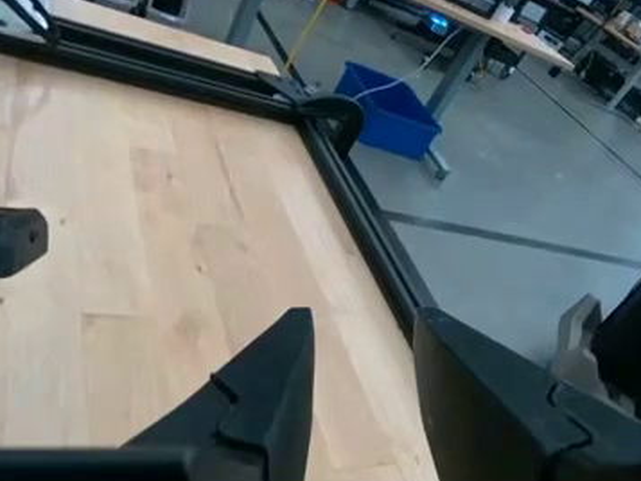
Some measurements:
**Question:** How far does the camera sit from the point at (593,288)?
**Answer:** It's about 2.744 metres away.

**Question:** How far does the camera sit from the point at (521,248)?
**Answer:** It's about 2.722 metres away.

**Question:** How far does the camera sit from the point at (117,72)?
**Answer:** It's about 0.574 metres away.

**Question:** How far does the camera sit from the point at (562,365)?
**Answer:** It's about 1.899 metres away.

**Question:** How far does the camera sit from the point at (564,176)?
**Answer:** It's about 3.792 metres away.

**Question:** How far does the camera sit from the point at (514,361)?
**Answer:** It's about 0.082 metres away.

